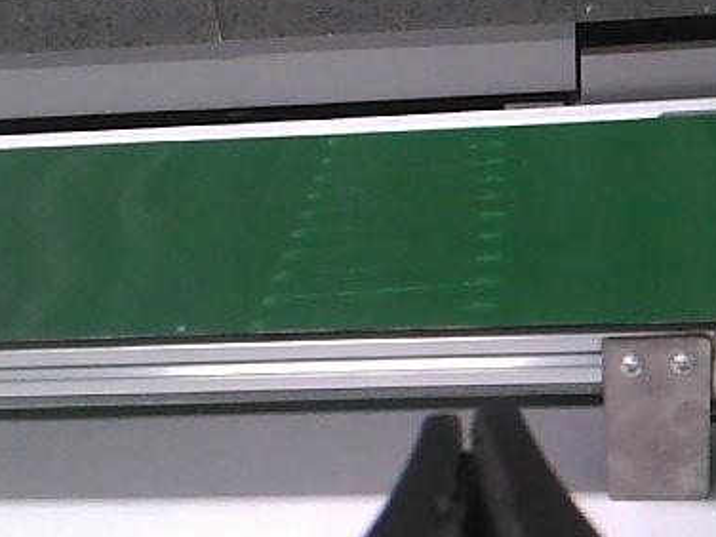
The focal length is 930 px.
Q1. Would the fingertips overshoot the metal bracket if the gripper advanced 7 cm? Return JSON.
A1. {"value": false}

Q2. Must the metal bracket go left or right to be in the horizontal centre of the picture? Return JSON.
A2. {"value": "left"}

